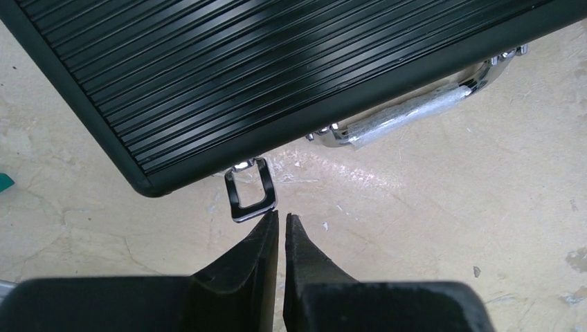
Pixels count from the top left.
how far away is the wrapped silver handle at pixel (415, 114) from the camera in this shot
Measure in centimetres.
Maybe 18.5 cm.
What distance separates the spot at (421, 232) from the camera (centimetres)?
Roughly 24.2 cm from the viewpoint.
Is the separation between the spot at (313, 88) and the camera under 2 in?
no
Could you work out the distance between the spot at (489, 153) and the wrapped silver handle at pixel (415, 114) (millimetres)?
About 73 mm, straight-line.
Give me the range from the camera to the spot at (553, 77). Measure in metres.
The spot at (553, 77) sits about 0.190 m away.
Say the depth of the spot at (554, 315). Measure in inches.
11.5 in, roughly.
